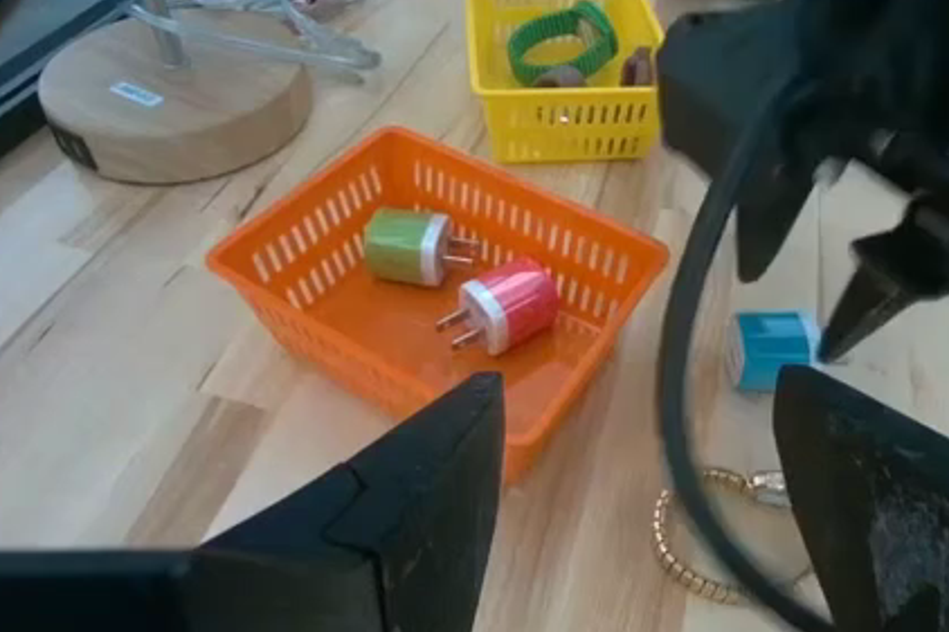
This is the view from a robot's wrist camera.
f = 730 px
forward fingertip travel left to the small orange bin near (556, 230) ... 21.6 cm.
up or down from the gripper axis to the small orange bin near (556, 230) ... Down.
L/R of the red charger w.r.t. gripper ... Left.
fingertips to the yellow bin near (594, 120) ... 31.1 cm.
